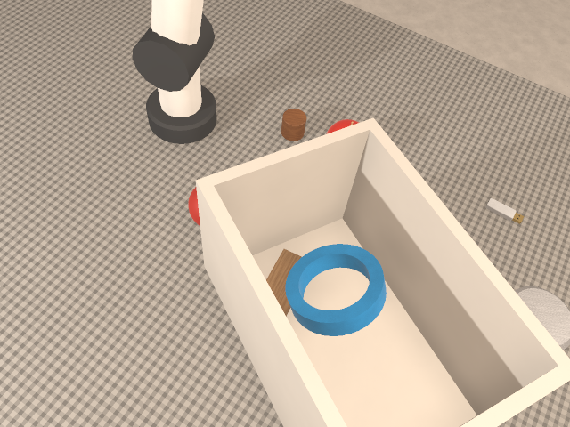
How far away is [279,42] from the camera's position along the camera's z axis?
868mm

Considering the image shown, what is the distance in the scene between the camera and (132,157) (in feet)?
2.324

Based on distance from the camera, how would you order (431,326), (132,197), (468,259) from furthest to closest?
(132,197) → (431,326) → (468,259)

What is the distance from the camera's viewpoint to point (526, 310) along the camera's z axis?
0.437 m

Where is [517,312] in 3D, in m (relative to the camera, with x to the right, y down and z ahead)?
(0.194, 0.083, 0.435)

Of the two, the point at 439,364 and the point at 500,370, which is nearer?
the point at 500,370

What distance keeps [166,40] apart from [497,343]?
1.553ft

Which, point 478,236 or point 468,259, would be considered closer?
point 468,259

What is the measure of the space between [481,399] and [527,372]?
0.324 feet

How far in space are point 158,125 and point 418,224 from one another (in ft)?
1.244

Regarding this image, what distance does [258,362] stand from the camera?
528mm

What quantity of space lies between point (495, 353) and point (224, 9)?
710 mm

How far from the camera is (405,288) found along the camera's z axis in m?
0.592

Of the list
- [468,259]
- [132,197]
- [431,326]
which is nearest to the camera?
[468,259]

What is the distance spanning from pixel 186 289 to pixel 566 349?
446 mm

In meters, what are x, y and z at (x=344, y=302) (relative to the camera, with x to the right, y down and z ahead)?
(0.069, 0.104, 0.611)

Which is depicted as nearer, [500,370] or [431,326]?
[500,370]

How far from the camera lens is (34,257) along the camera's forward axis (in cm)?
61.4

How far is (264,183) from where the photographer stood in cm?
52.2

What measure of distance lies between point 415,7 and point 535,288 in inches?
91.70

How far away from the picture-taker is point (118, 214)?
656 millimetres

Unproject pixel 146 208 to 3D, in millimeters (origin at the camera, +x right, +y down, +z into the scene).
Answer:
(-176, -6, 665)

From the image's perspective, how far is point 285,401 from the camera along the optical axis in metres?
0.476
